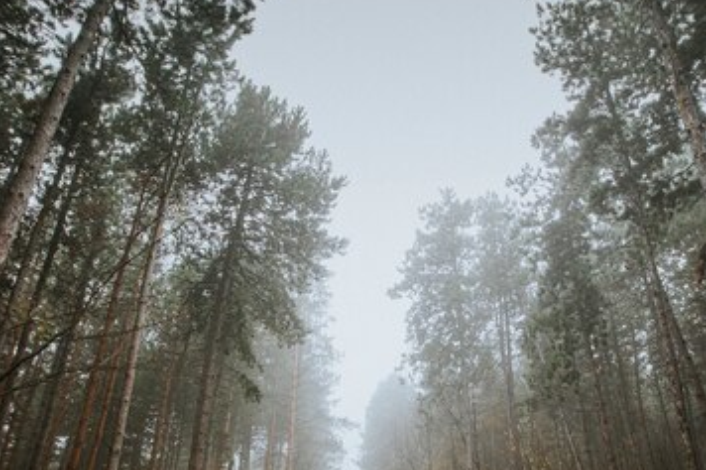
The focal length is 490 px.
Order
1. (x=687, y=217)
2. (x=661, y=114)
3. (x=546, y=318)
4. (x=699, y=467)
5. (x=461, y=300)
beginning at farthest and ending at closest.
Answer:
1. (x=461, y=300)
2. (x=687, y=217)
3. (x=546, y=318)
4. (x=661, y=114)
5. (x=699, y=467)

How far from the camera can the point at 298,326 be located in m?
16.2

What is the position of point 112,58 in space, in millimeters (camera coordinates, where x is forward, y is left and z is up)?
(13776, 6200, 4465)

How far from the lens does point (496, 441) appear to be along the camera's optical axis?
90.5ft

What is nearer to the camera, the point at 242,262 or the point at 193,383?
the point at 242,262

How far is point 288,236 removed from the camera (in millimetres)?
16773

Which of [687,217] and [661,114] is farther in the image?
[687,217]

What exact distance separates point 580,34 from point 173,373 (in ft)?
56.8

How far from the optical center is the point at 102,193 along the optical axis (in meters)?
13.8

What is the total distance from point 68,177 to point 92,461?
7.57m

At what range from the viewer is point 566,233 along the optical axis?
1657 centimetres

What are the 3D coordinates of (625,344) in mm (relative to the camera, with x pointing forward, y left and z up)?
(22243, -13061, -5267)

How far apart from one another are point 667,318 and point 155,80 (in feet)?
44.6

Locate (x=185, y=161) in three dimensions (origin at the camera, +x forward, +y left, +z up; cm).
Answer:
(1524, 491, 206)

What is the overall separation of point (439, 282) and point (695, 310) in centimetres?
1148

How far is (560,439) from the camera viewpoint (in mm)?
24758

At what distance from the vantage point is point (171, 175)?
12945 millimetres

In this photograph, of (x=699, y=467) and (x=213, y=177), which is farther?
(x=213, y=177)

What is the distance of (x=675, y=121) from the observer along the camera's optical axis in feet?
42.5

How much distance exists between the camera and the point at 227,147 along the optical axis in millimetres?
15827

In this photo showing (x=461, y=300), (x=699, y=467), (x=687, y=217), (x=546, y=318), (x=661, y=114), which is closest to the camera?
(x=699, y=467)

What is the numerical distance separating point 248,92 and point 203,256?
5.80 metres

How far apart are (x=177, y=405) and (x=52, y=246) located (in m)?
11.2
